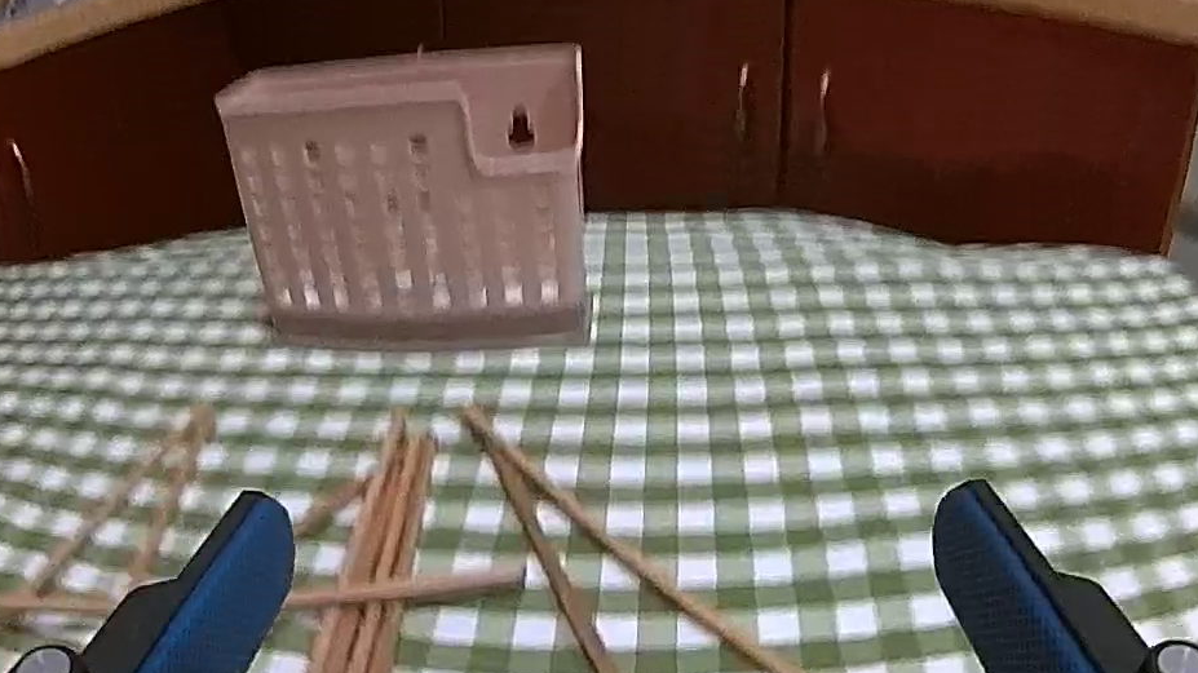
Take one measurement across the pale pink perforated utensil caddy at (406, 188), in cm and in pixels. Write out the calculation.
Real size: about 15.4 cm
Opposite edges: (397, 57), (417, 341)
Size in the image = sqrt((417 - 397)^2 + (341 - 57)^2) = 285 px
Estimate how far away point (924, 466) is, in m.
0.326
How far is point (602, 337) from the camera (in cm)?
43.3
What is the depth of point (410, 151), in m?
0.367
